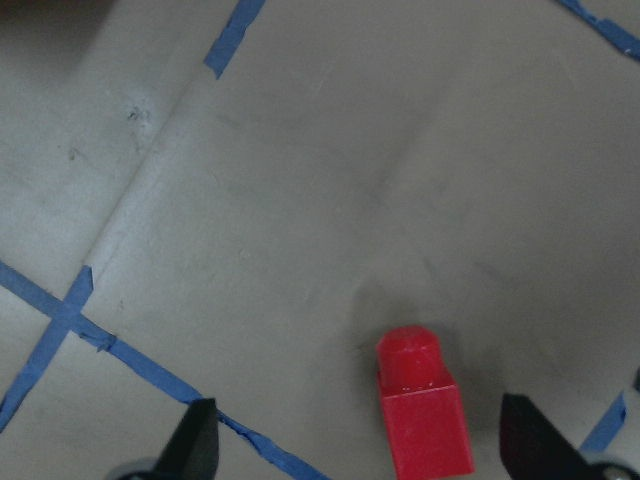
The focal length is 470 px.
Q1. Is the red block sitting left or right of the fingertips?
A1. right

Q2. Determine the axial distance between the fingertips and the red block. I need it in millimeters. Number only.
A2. 21

